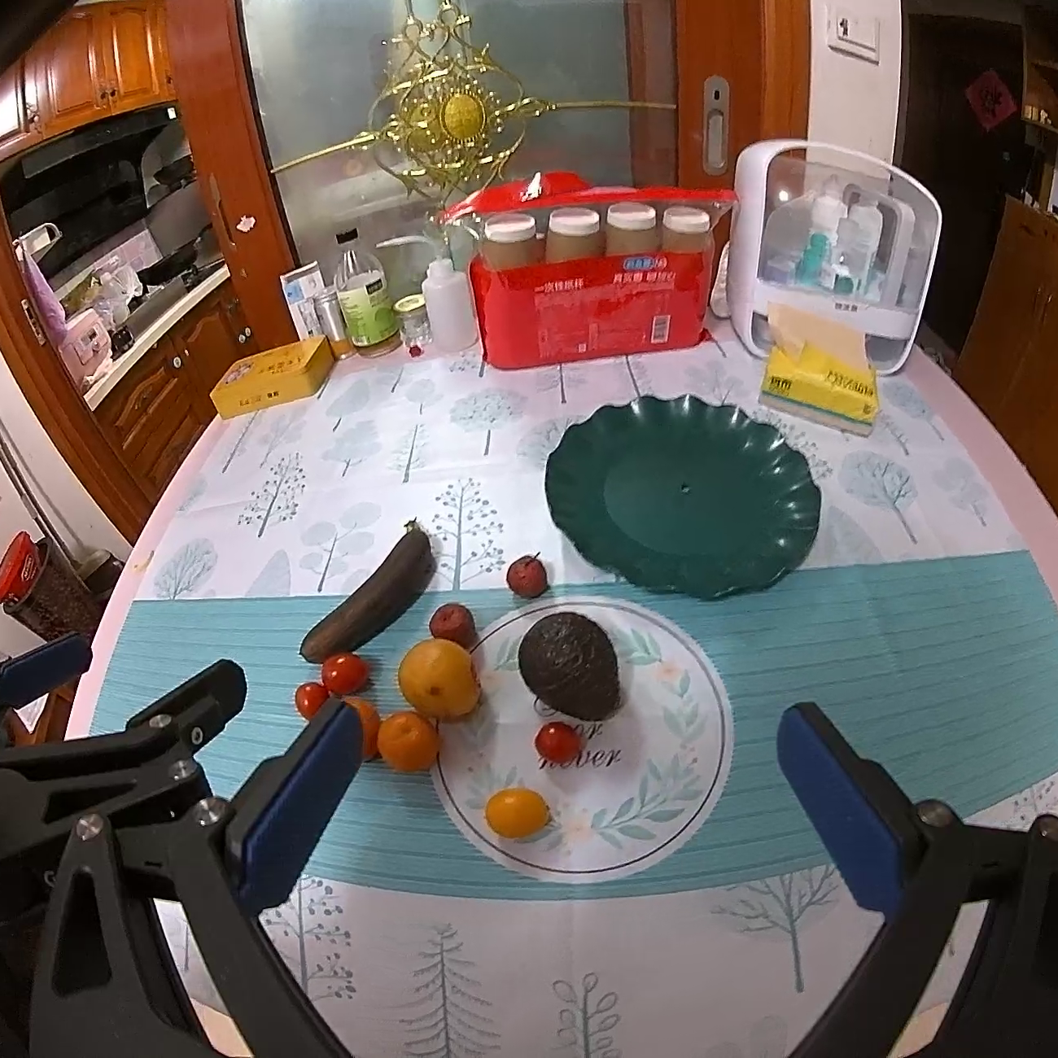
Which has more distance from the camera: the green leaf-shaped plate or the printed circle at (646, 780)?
The green leaf-shaped plate is further away.
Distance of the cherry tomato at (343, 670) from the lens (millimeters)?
That's 316 mm.
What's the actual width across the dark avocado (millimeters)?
Around 59 mm across.
